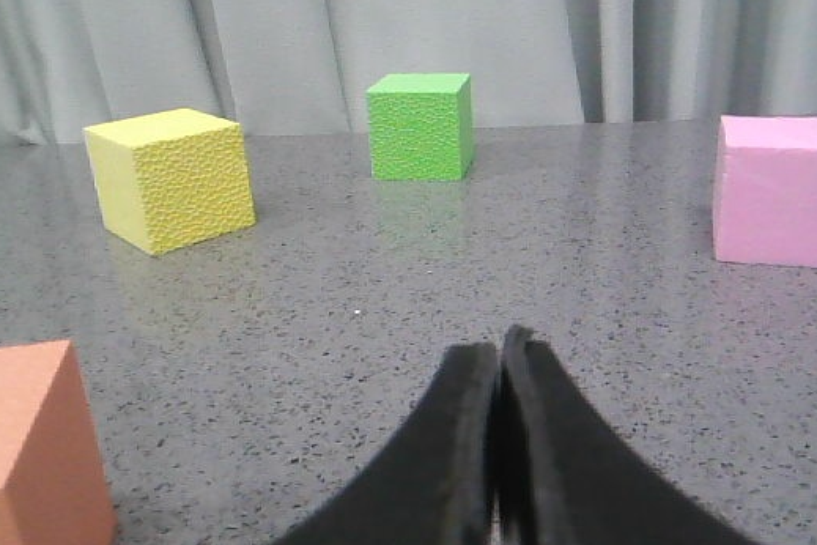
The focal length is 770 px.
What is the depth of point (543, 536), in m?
0.070
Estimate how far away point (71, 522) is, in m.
0.186
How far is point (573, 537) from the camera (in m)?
0.066
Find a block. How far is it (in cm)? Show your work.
Position in the image: (172, 181)
Edge pixels: (97, 195), (246, 167)
Apparent size = sqrt((246 - 97)^2 + (195 - 167)^2) = 152 px
Physical size ≈ 8.2 cm
Distance from the camera = focal length * physical size / apparent size = 770 * 8.2 / 152 = 41.5 cm
